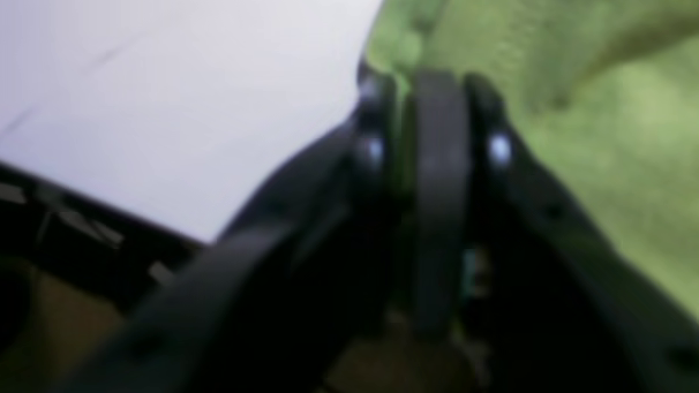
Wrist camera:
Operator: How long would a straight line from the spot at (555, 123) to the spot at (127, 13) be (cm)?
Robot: 9.3 centimeters
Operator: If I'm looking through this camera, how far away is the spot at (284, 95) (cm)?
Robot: The depth is 13.3 centimeters.
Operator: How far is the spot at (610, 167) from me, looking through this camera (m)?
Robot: That's 0.126 meters.
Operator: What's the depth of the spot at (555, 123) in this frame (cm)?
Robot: I'd estimate 12.8 centimeters.
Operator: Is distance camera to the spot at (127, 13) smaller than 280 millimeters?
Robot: yep
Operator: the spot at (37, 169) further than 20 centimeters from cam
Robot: nope
